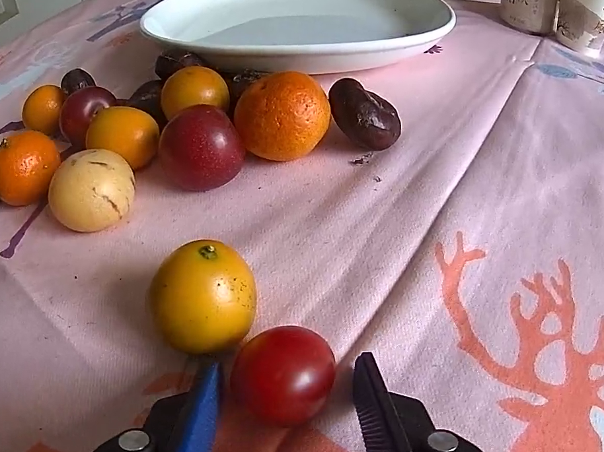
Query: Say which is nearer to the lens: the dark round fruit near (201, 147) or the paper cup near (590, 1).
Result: The dark round fruit sits closer.
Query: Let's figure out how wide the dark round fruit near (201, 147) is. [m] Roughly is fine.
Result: The dark round fruit near (201, 147): about 0.04 metres.
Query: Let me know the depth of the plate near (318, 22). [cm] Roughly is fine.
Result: The camera is 31 centimetres from the plate near (318, 22).
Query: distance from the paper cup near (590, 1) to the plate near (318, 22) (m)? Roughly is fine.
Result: That's roughly 0.27 metres.
